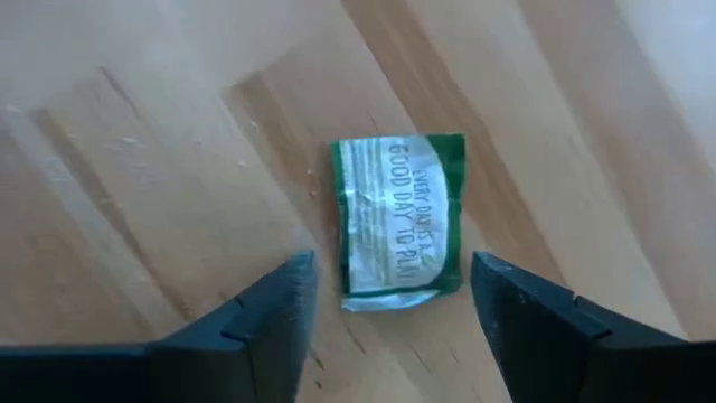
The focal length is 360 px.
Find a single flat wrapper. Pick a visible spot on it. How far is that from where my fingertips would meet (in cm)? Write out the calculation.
Where the fingertips would meet: pixel (399, 264), depth ≈ 10.9 cm
Single flat wrapper: pixel (399, 219), depth ≈ 10.9 cm
Forward = object depth - fingertip depth = 10.9 - 10.9 = 0.0 cm
Right of the fingertips ≈ 0.0 cm
Down from the fingertips ≈ -1.3 cm
Distance = sqrt(forward^2 + right^2 + down^2) = sqrt(0.0^2 + 0.0^2 + (-1.3)^2) = 1.3 cm
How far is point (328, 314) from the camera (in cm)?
11.0
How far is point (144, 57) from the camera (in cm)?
9.8
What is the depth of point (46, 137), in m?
0.098
